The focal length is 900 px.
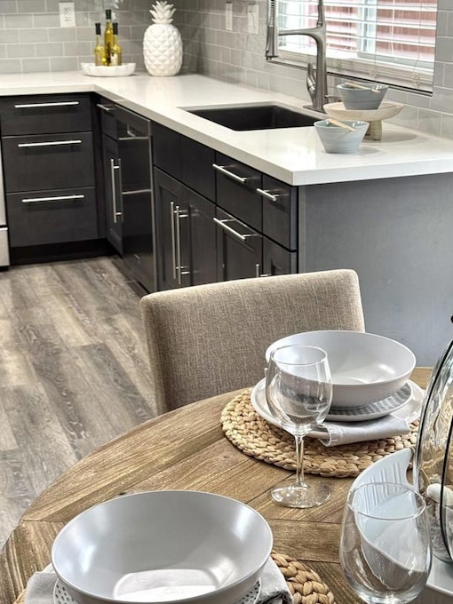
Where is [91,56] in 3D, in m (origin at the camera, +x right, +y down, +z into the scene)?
(-0.78, -1.42, 5.15)

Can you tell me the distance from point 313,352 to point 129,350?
244cm

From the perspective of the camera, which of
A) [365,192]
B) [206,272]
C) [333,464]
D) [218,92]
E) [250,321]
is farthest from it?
[218,92]

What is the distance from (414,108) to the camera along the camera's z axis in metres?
2.98

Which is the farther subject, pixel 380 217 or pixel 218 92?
pixel 218 92

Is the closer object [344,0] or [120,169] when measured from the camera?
[344,0]

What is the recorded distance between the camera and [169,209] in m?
3.68

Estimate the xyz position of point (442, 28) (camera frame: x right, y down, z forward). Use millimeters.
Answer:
(661, -834, 2718)

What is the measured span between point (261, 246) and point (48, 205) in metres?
2.18

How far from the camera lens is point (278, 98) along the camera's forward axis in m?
3.83

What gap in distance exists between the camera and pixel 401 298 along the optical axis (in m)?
2.65

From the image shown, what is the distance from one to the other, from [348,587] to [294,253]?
1601 mm

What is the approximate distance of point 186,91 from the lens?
4152 mm

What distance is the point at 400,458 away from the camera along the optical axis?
1.17m

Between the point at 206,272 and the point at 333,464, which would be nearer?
the point at 333,464

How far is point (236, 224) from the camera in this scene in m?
2.94

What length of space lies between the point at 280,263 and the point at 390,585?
1.86 metres

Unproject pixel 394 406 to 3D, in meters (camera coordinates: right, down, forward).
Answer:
(0.25, 0.16, 1.36)

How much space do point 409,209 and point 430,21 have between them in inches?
30.7

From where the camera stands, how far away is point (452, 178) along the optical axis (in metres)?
2.59

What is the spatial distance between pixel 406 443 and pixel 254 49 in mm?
3204

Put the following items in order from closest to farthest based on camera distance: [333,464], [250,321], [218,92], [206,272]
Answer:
[333,464] < [250,321] < [206,272] < [218,92]

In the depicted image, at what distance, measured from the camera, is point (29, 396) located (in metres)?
3.24
